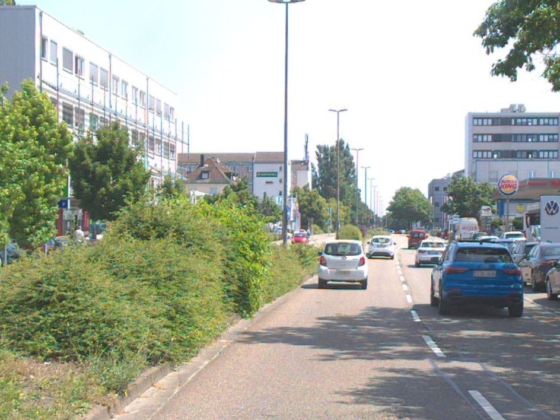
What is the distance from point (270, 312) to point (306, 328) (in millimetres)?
3886

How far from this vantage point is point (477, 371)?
12.1 metres

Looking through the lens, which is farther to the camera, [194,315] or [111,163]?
[111,163]

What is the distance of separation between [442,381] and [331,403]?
218 centimetres

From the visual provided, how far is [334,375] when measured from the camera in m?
11.6

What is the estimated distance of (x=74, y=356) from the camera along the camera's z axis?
9.46 meters

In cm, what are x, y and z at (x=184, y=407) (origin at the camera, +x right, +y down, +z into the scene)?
(-90, 178, 904)

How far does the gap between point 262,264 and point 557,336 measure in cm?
644

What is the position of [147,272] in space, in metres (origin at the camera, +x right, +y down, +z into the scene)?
(-1.62, 0.73, 11.79)

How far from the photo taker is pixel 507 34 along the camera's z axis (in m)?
19.5

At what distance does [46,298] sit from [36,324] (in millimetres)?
306

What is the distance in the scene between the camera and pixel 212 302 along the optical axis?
1396cm

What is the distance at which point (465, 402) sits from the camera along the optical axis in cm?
967

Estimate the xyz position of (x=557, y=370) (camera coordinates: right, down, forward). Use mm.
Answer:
(3640, 2000, 12322)

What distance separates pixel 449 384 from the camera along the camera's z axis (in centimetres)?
1098

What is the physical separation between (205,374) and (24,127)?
32.1 metres

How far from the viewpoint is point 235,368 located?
40.1 feet

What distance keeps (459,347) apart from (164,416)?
24.4 ft

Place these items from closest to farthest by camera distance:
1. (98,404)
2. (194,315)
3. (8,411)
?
(8,411)
(98,404)
(194,315)

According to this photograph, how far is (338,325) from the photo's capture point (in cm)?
1834

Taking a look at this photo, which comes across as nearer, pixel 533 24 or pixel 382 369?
pixel 382 369

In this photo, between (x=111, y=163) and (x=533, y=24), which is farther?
(x=111, y=163)

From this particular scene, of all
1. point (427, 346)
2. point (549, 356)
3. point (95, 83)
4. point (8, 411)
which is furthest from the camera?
point (95, 83)
